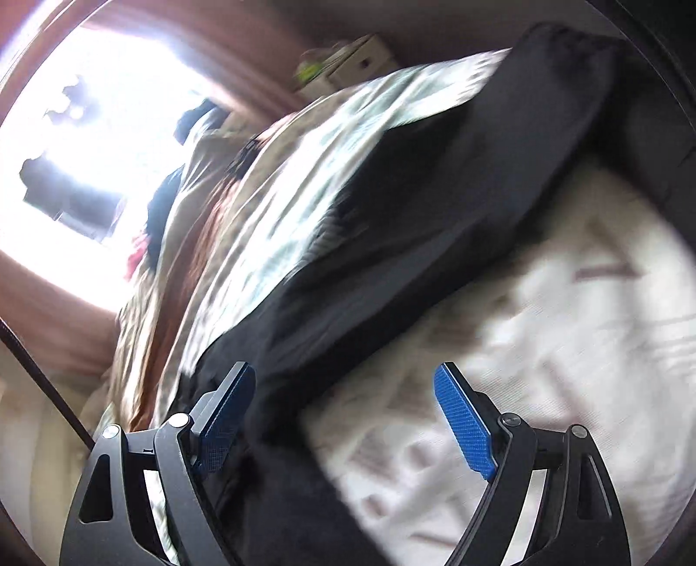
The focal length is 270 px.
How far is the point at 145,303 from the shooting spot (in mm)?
972

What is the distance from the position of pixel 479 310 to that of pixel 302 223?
0.217 metres

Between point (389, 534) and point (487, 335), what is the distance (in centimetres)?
10.7

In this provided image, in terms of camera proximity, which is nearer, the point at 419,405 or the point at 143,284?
the point at 419,405

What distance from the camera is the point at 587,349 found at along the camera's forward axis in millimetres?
83

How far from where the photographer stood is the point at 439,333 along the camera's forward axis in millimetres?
134

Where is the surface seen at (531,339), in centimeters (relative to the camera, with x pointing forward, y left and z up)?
(10.2, -7.8, -1.9)

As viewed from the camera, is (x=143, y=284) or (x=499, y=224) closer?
(x=499, y=224)

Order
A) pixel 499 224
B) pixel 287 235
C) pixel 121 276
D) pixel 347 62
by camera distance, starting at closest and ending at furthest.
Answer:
1. pixel 499 224
2. pixel 287 235
3. pixel 347 62
4. pixel 121 276

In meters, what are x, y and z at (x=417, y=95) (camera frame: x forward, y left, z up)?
(0.248, -0.075, 0.228)

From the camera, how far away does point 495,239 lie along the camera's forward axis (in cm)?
12.2

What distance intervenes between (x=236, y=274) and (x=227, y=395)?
0.331 meters

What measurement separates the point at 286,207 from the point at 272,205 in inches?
2.40

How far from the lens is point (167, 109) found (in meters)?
1.451

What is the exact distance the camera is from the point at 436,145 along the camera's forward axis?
0.545 feet

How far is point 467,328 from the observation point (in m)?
0.126

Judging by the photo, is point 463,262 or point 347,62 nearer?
point 463,262

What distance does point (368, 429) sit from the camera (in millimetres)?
133

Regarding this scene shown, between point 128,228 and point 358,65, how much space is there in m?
1.862

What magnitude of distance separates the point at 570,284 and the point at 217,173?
0.986 metres

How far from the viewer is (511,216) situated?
4.65 inches

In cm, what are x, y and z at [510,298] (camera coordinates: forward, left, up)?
(11.7, -7.6, -0.1)

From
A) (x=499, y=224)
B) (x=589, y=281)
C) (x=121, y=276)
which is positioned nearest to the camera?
(x=589, y=281)
